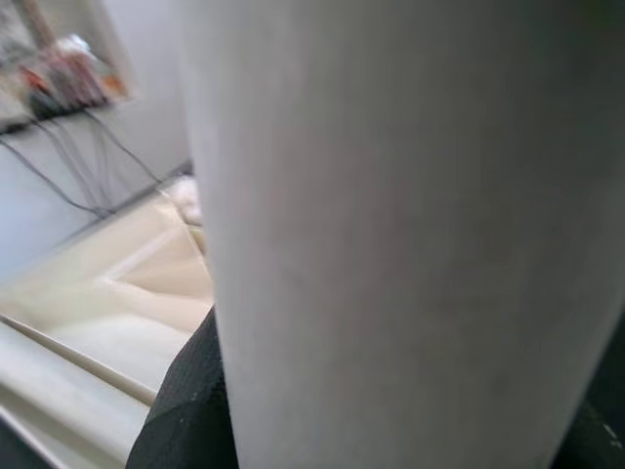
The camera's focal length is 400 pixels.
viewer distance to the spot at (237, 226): 2.3 inches
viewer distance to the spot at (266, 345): 2.4 inches
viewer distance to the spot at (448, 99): 1.8 inches
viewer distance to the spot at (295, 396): 2.4 inches
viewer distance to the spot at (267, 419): 2.5 inches
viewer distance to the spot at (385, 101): 1.8 inches
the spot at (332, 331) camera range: 2.2 inches
